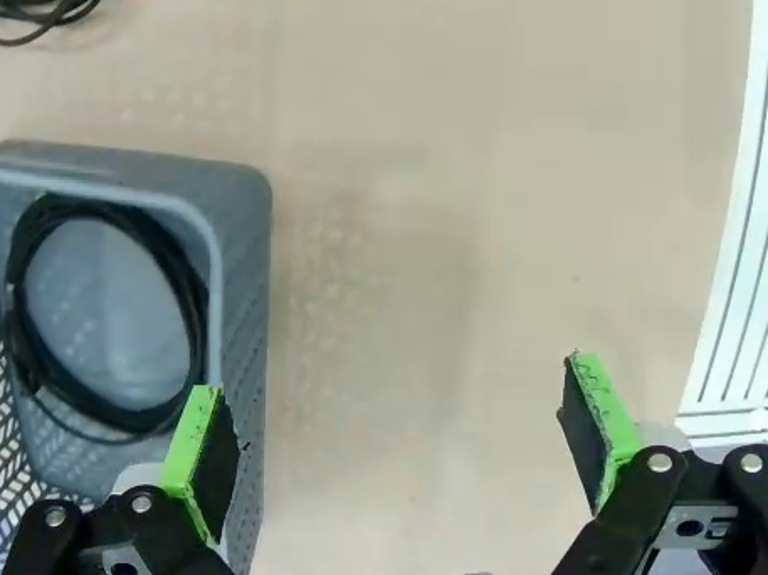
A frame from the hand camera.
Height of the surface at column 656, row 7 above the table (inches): 0
